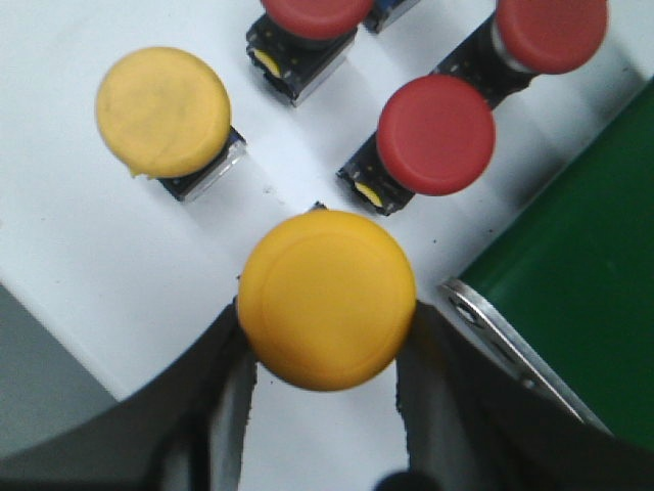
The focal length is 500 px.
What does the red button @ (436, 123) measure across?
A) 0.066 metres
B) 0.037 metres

B) 0.037 metres

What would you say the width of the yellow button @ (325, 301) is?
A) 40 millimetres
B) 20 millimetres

A) 40 millimetres

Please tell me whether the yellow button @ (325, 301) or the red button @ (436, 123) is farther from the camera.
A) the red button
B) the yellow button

A) the red button

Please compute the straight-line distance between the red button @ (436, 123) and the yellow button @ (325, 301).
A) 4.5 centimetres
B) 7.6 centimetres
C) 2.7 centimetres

B) 7.6 centimetres

